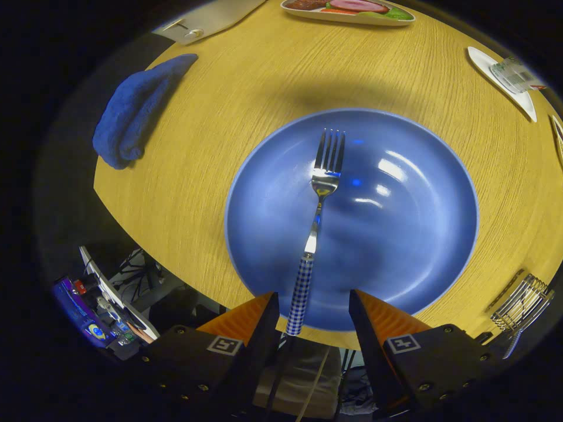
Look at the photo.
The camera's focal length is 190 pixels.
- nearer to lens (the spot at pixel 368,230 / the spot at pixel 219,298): spot at pixel 368,230
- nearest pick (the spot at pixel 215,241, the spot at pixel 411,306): spot at pixel 411,306
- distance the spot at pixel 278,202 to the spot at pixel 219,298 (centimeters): 16.0
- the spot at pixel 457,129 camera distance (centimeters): 10.5
